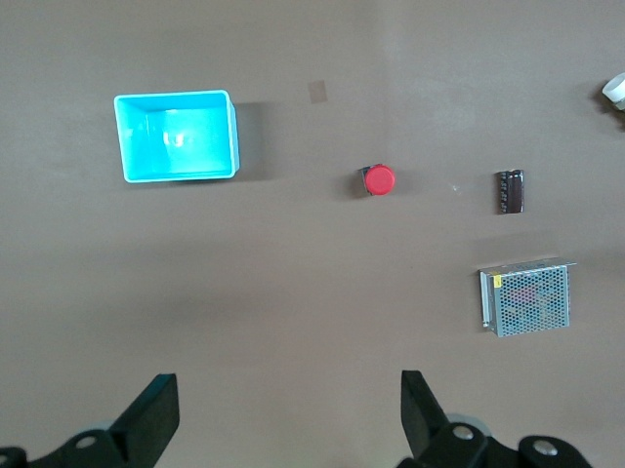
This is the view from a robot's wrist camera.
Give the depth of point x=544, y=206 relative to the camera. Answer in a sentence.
The distance from the camera to point x=544, y=206 comes out to 56.8cm.
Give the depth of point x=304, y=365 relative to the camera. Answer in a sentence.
The distance from the camera to point x=304, y=365 comes out to 61.3cm.
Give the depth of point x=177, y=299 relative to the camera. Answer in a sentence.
The distance from the camera to point x=177, y=299 comes out to 59.0cm.
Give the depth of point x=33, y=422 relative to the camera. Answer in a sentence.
The distance from the camera to point x=33, y=422 comes out to 62.7cm.
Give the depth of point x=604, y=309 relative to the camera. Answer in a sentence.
The distance from the camera to point x=604, y=309 comes out to 60.0cm.
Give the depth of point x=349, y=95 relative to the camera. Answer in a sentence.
The distance from the camera to point x=349, y=95 comes out to 53.6cm.
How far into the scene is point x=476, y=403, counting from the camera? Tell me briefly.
Point x=476, y=403 is at a depth of 62.9cm.
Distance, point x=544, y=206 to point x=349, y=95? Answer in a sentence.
In the real scene, point x=544, y=206 and point x=349, y=95 are separated by 33.8cm, point to point.
